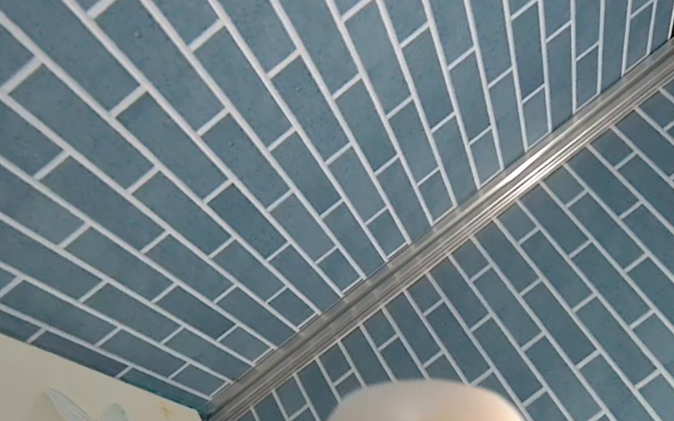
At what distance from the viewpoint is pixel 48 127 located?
1.717 ft

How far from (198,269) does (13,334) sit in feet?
0.619

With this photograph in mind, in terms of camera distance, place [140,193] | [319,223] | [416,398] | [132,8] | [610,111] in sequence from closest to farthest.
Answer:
[416,398], [132,8], [140,193], [319,223], [610,111]

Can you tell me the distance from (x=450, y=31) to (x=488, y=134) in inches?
6.67

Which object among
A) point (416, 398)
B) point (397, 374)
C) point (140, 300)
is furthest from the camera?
point (397, 374)

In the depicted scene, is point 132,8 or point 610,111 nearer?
point 132,8

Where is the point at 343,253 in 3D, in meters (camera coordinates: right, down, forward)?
(0.011, 0.059, 0.786)

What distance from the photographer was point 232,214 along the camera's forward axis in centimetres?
66.1

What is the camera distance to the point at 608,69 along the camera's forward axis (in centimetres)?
81.7

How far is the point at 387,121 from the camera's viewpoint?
2.247 ft

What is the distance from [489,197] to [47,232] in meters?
0.543

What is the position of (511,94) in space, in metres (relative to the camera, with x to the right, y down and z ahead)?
(0.219, -0.127, 0.754)

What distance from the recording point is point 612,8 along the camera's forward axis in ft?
2.442

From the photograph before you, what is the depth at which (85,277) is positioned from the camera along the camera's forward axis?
622mm

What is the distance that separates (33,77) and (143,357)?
1.128 ft

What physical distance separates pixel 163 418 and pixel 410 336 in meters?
0.337

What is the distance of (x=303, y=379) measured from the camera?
83.2 centimetres

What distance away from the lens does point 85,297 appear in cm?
63.5

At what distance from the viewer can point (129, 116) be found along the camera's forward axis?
548 mm

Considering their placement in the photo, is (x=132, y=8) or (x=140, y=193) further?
(x=140, y=193)

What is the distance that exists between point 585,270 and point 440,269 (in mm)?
202

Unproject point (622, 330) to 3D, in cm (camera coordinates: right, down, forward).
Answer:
(36.4, 14.0, 69.0)

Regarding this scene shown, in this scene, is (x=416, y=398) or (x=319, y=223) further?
(x=319, y=223)
